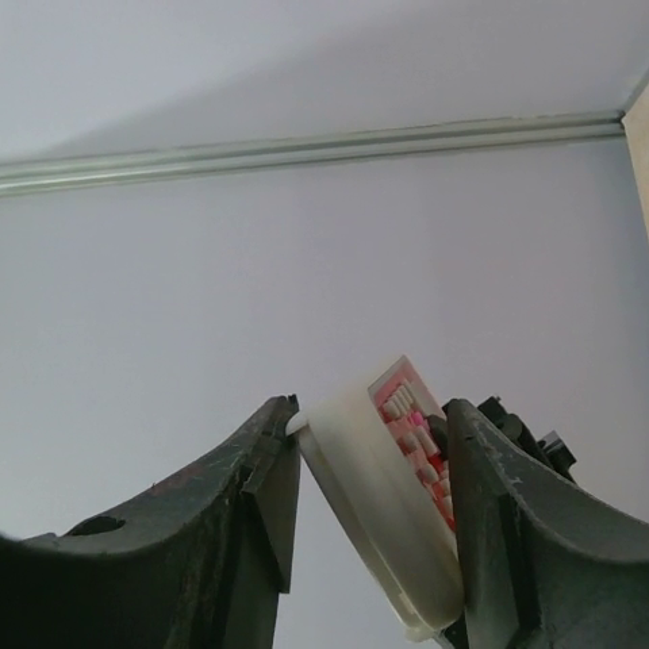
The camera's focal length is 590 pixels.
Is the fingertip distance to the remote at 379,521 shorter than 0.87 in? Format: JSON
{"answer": false}
